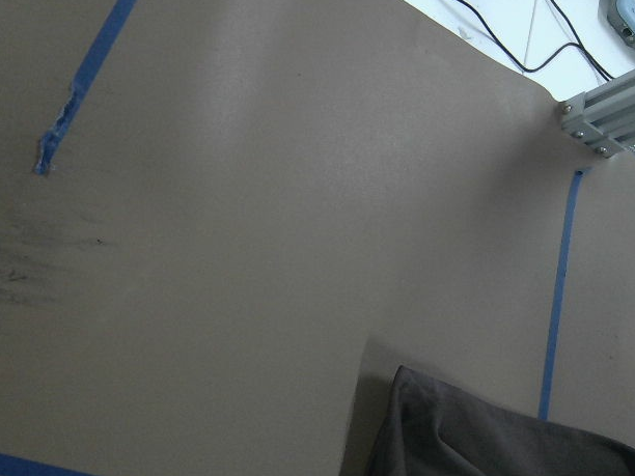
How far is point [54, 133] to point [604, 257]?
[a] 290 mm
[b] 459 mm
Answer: b
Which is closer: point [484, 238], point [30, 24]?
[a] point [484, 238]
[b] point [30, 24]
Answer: b
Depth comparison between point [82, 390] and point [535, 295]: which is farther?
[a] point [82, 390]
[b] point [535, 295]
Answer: b
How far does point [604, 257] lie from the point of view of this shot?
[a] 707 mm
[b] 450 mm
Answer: b
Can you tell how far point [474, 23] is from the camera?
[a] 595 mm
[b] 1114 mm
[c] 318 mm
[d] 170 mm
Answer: a
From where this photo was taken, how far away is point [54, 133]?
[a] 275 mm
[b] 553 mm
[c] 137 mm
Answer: a
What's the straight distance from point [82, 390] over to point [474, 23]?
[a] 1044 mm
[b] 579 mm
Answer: b
